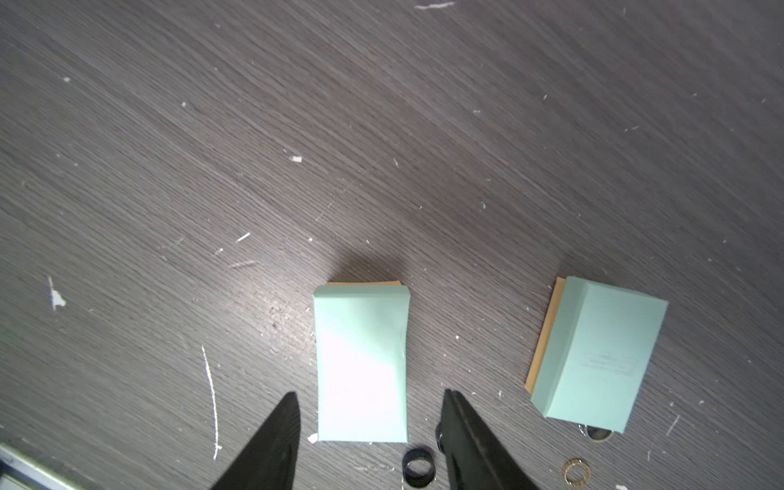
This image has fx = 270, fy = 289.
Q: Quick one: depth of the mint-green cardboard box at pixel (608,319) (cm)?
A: about 15.6 centimeters
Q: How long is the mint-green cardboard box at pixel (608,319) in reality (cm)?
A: about 8.0 centimeters
